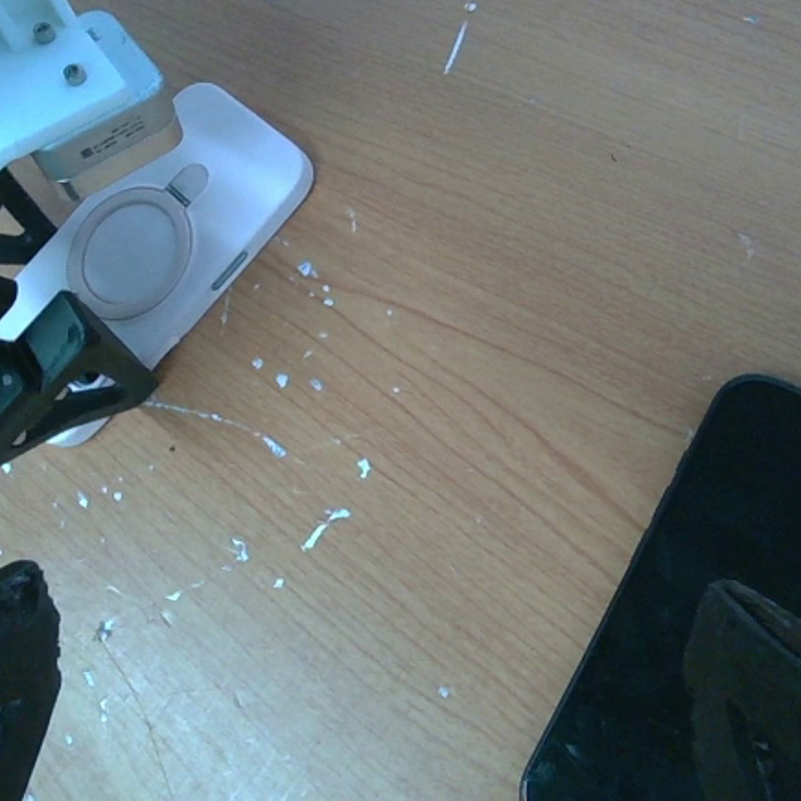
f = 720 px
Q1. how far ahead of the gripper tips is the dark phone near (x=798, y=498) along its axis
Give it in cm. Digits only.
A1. 9.1

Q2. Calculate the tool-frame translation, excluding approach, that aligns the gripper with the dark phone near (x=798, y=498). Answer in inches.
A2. right 4.7; down 2.2

